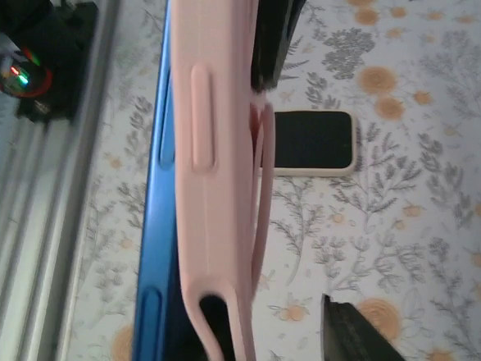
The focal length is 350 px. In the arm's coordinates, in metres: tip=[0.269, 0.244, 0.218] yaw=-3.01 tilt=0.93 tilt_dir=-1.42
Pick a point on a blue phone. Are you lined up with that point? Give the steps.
Blue phone: pixel (161, 315)
Going straight down, the gripper lands at: (284, 325)
Gap right in the picture ≈ -0.022 m
Gap up in the picture ≈ -0.002 m
Picture right, in the arm's axes = (cos(yaw), sin(yaw)) = (cos(-3.01), sin(-3.01)) = (-0.991, -0.131)
Picture up, in the arm's axes = (-sin(yaw), cos(yaw)) = (0.131, -0.991)
Move = gap right * picture right + gap up * picture up = -0.022 * (-0.991, -0.131) + (-0.002) * (0.131, -0.991) = (0.022, 0.005) m
Goal = tip + move = (0.269, 0.244) + (0.022, 0.005) = (0.291, 0.249) m
Length of the move = sqrt(0.022^2 + 0.005^2) = 0.023 m
Lined up (within 0.02 m)? 0.023 >= 0.02, so no
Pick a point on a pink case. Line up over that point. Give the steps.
Pink case: pixel (224, 114)
Going straight down, the gripper lands at: (284, 325)
Gap right in the picture ≈ -0.006 m
Gap up in the picture ≈ 0.024 m
Picture right, in the arm's axes = (cos(yaw), sin(yaw)) = (cos(-3.01), sin(-3.01)) = (-0.991, -0.131)
Picture up, in the arm's axes = (-sin(yaw), cos(yaw)) = (0.131, -0.991)
Move = gap right * picture right + gap up * picture up = -0.006 * (-0.991, -0.131) + 0.024 * (0.131, -0.991) = (0.009, -0.023) m
Goal = tip + move = (0.269, 0.244) + (0.009, -0.023) = (0.278, 0.221) m
Length of the move = sqrt(0.009^2 + (-0.023)^2) = 0.025 m
Lined up before moving (within 0.02 m)? 0.025 >= 0.02, so no
